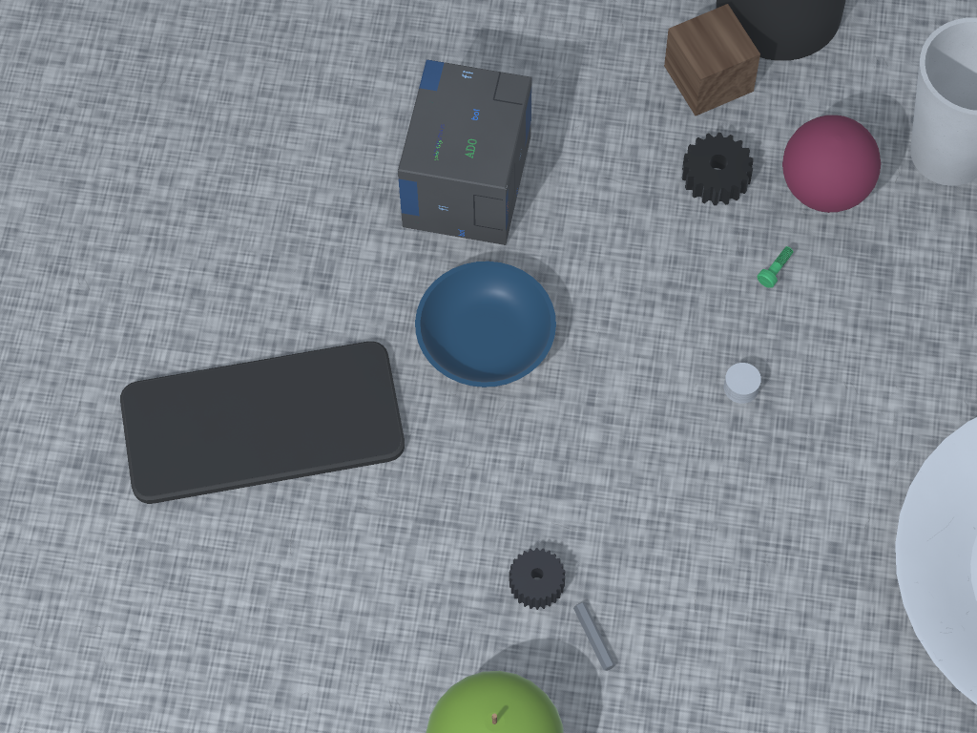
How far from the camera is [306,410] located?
1.263 m

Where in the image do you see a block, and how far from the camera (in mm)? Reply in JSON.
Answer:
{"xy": [711, 59], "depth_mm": 1325}

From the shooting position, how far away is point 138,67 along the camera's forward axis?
1.374 m

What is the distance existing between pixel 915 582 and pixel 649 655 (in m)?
0.148

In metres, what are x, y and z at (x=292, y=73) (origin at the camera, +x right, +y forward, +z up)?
(-0.120, 1.372, 0.180)

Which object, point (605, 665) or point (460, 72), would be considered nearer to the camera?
point (605, 665)

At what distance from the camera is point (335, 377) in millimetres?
1272

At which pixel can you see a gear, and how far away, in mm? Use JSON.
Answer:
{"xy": [714, 178], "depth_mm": 1318}

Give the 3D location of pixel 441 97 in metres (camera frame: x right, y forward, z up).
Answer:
(-0.027, 1.285, 0.154)

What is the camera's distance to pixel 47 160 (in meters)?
1.345

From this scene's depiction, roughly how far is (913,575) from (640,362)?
198 mm

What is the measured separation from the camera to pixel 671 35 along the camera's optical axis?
4.383 ft

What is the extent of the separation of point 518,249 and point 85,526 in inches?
11.71

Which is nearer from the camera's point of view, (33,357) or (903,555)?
(903,555)

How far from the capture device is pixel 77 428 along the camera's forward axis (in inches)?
49.93

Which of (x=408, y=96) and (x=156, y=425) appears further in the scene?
(x=408, y=96)

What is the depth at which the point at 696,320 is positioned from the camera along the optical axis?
1.295 meters

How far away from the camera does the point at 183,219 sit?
4.354 feet

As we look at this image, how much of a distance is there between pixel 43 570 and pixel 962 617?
50.1 centimetres
